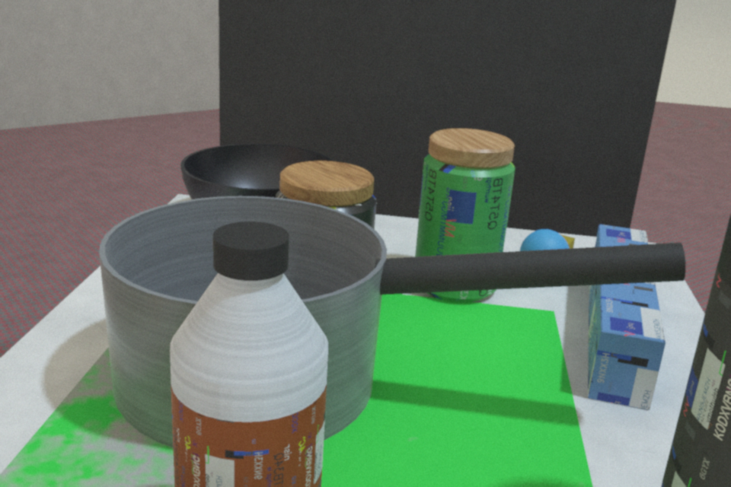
depth at the bottle near (249, 372)	304 mm
Euclidean distance the box near (624, 333) to the jar near (464, 198)	161 mm
nearer to lens (the point at (490, 154) / the box near (624, 333))	the box near (624, 333)
